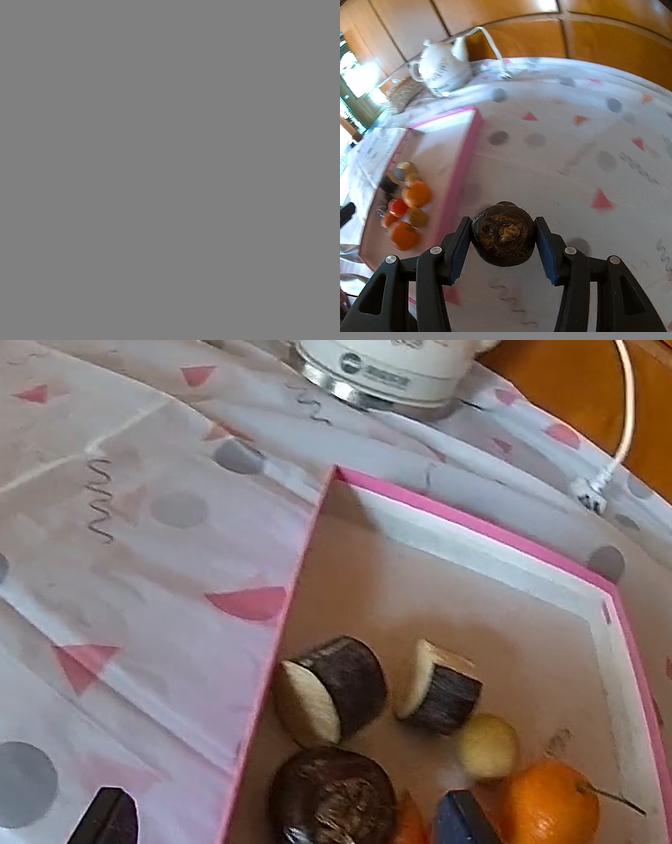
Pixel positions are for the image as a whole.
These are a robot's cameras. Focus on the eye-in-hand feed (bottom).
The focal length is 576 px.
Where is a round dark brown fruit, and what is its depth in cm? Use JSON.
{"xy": [332, 827], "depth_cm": 16.8}
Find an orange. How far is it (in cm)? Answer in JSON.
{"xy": [550, 822], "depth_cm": 18.5}
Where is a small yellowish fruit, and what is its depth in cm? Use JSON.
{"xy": [489, 748], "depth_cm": 20.9}
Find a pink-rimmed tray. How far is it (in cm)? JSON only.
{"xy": [653, 734], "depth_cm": 23.4}
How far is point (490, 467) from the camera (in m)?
0.384
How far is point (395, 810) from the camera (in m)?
0.181
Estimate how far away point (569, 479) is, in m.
0.464
